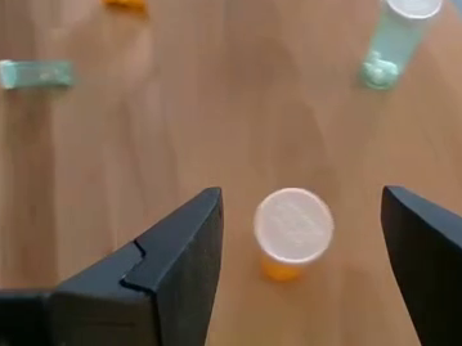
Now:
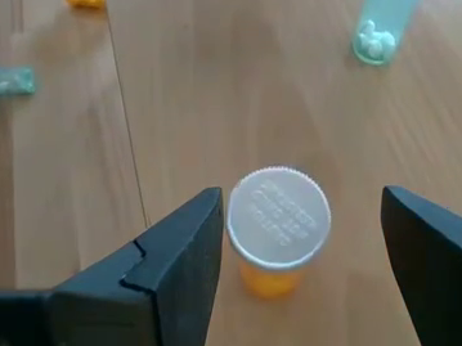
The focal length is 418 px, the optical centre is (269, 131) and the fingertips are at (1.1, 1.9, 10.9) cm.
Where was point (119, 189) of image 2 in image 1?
[148, 178]
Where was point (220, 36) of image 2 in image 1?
[247, 56]
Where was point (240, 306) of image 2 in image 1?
[258, 289]
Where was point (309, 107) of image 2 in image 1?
[320, 125]
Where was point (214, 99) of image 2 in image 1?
[239, 113]
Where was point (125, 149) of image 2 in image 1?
[154, 142]
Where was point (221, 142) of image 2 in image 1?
[244, 150]
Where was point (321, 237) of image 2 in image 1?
[325, 243]
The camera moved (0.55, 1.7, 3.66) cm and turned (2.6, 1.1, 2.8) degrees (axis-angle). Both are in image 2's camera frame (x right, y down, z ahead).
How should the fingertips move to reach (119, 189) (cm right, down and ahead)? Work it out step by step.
Match in image 1: (148, 178)
Lens distortion: small
With the camera's turn undone = (148, 178) rotated by (-2.6, -1.1, -2.8) degrees = (141, 204)
Shift in x = 141 - 119 = 22 px
Pixels from centre = 141 - 269 = -128 px
Depth = (focal length * move right - pixels from centre * move ahead) / shift = (418 * 0.55 - (-128) * 3.66) / 22 = (229.9 - (-468.48)) / 22 = 698.38 / 22 = 31.7 cm
Right of the camera ≈ -11.5 cm
Down from the camera ≈ 4.5 cm
Offset = (right, down, depth) - fingertips = (-11.5, 4.5, 31.7) - (1.1, 1.9, 10.9) = (-12.6, 2.6, 20.8) cm
Is that point where the fingertips would close? no
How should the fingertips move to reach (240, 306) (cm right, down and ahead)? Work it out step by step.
Match in image 1: (258, 289)
Lens distortion: small
With the camera's turn undone = (258, 289) rotated by (-2.6, -1.1, -2.8) degrees = (258, 312)
Shift in x = 258 - 240 = 18 px
Pixels from centre = 258 - 269 = -11 px
Depth = (focal length * move right - pixels from centre * move ahead) / shift = (418 * 0.55 - (-11) * 3.66) / 18 = (229.9 - (-40.26)) / 18 = 270.16 / 18 = 15.0 cm
Right of the camera = (x - centre x) * depth / focal length = (240 - 269) * 15.0 / 418 = -1.0 cm
Down from the camera = (y - centre y) * depth / focal length = (306 - 131) * 15.0 / 418 = 6.3 cm
Offset = (right, down, depth) - fingertips = (-1.0, 6.3, 15.0) - (1.1, 1.9, 10.9) = (-2.1, 4.4, 4.1) cm
Is that point where the fingertips would close? no
